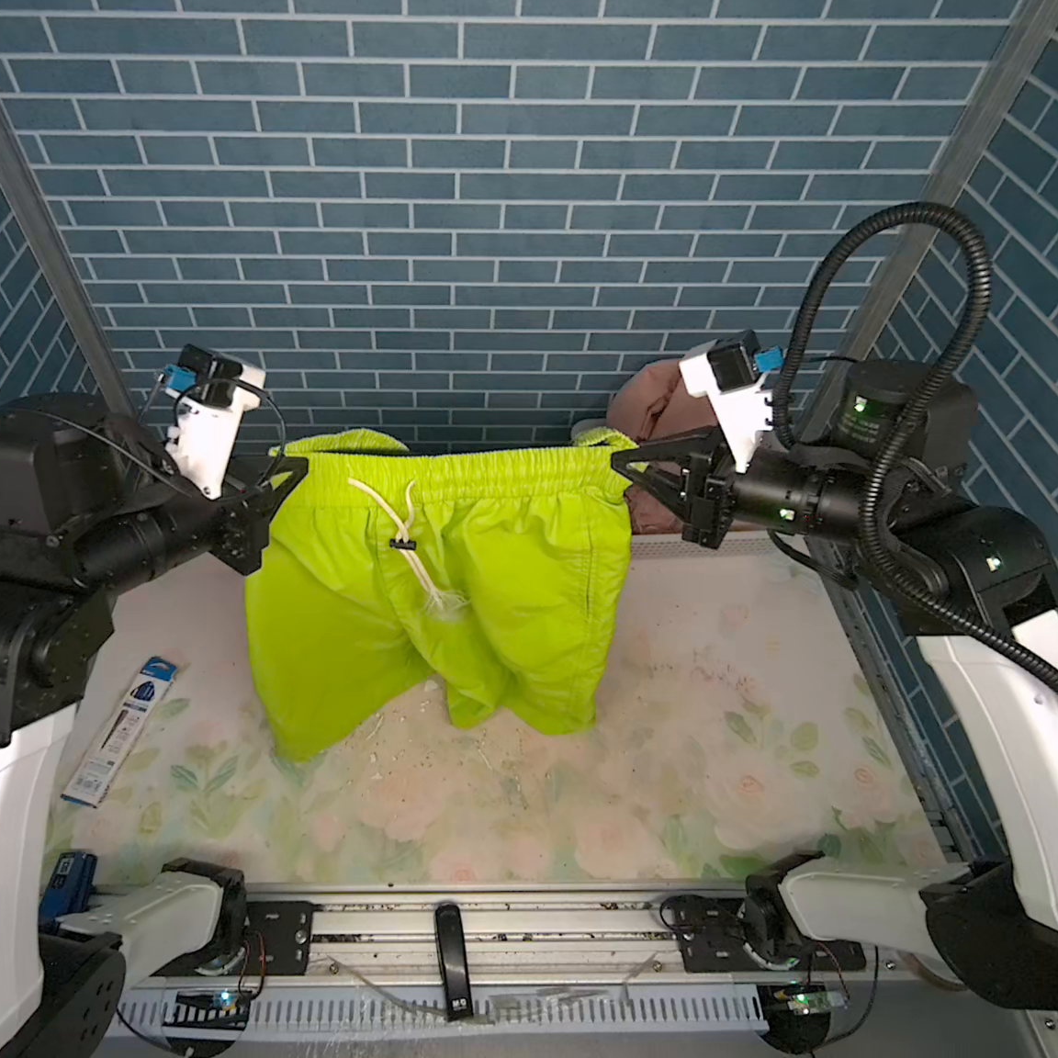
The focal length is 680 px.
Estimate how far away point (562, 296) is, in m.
1.034
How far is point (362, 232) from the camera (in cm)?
96.1
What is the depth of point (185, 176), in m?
0.908
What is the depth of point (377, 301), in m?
1.048
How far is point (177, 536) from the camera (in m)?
0.438
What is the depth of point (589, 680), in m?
0.768
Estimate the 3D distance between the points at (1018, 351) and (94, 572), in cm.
98.3
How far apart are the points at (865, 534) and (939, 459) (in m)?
0.062
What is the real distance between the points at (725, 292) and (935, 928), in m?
0.851
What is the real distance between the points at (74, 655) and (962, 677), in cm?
51.1
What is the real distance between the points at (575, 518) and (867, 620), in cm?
74.9
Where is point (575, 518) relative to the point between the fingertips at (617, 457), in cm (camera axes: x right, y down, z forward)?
-2.9, 5.1, 3.5
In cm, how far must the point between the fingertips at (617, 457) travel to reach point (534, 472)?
7.1
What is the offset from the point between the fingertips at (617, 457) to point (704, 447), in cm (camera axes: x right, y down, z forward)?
4.8, -0.2, -6.7
